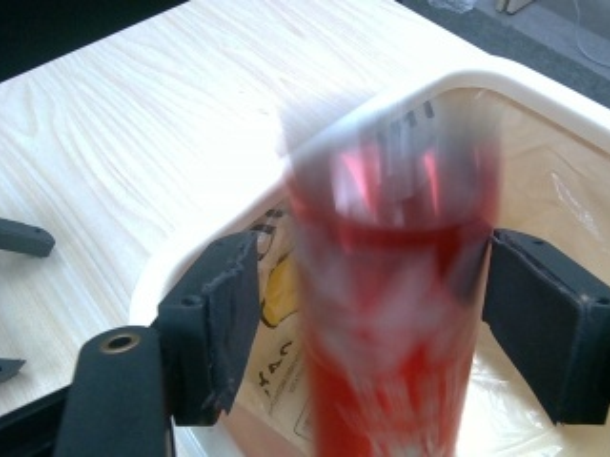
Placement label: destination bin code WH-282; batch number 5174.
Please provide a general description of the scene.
A dark gripper holds a blurred, can-like cylinder over a pale bin lined with a printed plastic bag. The bin stands beside a light surface with a wood-grain pattern, on which parts of dark objects are visible at the left edge.

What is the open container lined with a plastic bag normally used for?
It is normally used for collecting rubbish or other discarded items.

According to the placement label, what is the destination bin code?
WH-282

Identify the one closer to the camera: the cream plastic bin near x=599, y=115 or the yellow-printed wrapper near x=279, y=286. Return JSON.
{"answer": "cream plastic bin"}

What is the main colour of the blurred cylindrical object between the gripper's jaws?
The cylindrical object is mainly red.

